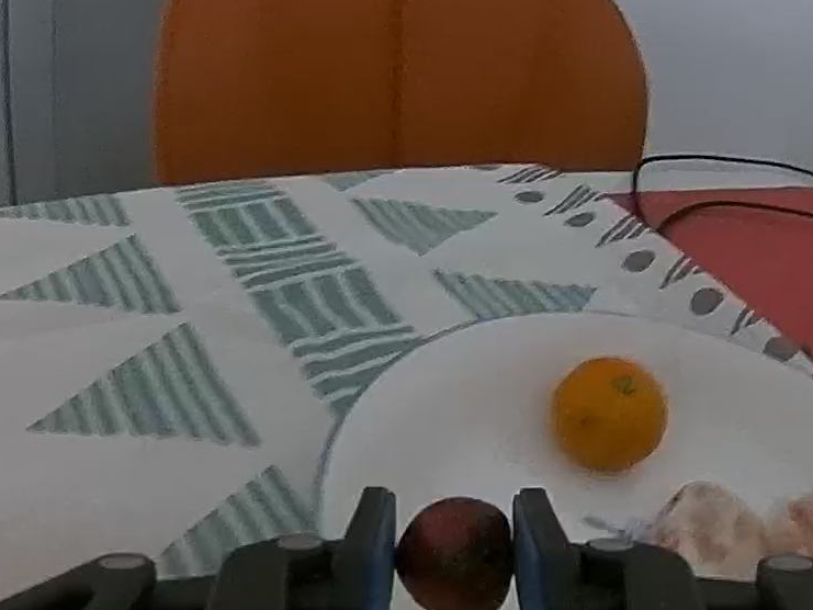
Any idea how wide the small orange fruit at <610, 406> is? Give it in millimeters. Return JSON. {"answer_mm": 38}
which one is more distant the small orange fruit at <610, 406> or the dark red fruit at <452, 554>
Return JSON. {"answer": "small orange fruit"}
What's the camera's distance to the white plate at <452, 421>? Give it in millimeters. Return JSON. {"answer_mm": 254}
